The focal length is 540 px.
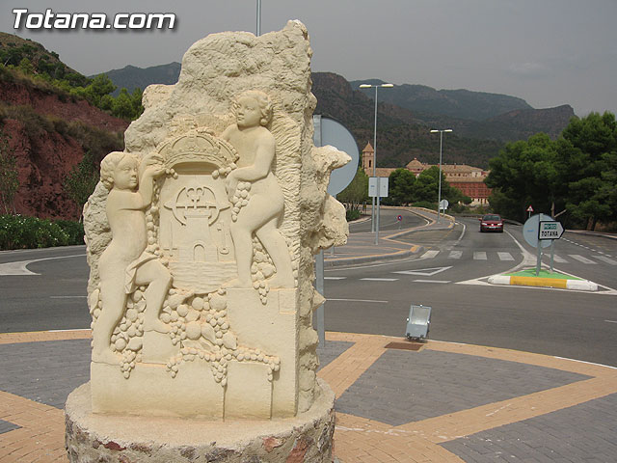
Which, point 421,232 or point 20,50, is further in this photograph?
point 20,50

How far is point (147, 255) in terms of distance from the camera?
3777 mm

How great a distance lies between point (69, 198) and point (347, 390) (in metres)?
32.0

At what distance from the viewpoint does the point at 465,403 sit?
568cm

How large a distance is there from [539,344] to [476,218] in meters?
59.4

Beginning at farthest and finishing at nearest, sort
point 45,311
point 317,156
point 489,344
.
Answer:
point 45,311, point 489,344, point 317,156

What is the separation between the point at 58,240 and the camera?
22.9 metres

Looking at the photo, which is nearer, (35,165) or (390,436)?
(390,436)

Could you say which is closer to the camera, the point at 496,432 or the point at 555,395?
the point at 496,432

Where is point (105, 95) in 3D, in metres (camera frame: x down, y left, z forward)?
(-14.06, 21.07, 56.34)

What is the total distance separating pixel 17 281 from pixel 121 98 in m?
43.5

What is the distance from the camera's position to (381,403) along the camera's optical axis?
221 inches

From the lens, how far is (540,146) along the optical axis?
55.9m

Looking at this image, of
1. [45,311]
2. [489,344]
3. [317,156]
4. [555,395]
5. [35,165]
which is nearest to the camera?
[317,156]

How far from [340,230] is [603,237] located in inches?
1442

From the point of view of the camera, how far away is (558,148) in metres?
44.5

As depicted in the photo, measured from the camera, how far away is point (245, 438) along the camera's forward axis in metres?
3.42

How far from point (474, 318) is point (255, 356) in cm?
751

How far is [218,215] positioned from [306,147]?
2.69 feet

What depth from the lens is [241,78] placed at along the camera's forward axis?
393 centimetres

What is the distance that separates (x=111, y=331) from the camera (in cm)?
383

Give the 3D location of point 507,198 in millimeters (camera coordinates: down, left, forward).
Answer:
(-3677, -22010, 60000)

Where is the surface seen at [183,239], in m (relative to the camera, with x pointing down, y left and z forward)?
(0.06, 0.88, 3.82)
